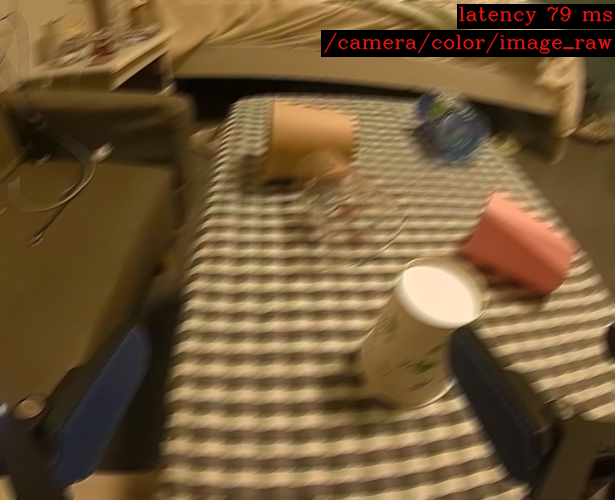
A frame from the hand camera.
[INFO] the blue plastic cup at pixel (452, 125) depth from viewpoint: 436 mm
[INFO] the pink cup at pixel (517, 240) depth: 287 mm
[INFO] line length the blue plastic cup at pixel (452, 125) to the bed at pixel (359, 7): 1087 mm
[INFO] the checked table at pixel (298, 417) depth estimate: 224 mm
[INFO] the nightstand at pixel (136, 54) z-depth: 971 mm
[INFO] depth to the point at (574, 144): 1795 mm
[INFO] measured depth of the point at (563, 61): 1227 mm
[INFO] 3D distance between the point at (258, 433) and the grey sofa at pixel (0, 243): 684 mm
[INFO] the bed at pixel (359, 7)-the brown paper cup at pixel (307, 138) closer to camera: the brown paper cup
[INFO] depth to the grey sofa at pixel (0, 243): 572 mm
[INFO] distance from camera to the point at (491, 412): 76 mm
